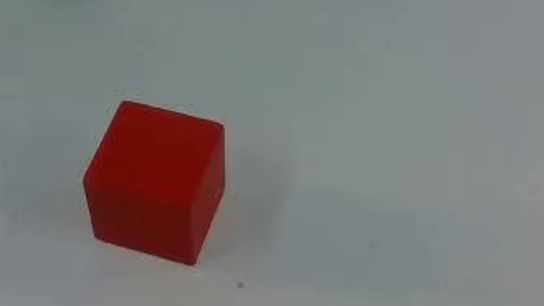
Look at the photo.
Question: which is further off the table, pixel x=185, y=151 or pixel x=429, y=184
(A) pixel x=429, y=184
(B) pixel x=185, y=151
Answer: B

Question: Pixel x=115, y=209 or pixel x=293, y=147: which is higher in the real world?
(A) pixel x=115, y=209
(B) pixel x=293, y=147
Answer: A

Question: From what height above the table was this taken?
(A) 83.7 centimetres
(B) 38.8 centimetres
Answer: B

